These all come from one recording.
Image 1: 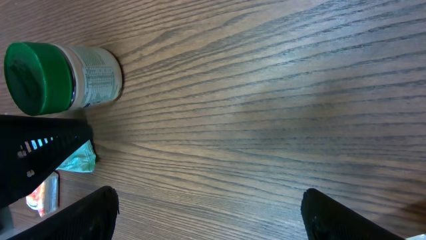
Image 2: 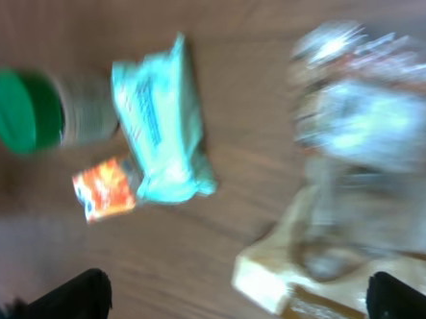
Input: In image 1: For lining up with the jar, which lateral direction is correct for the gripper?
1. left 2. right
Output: 1
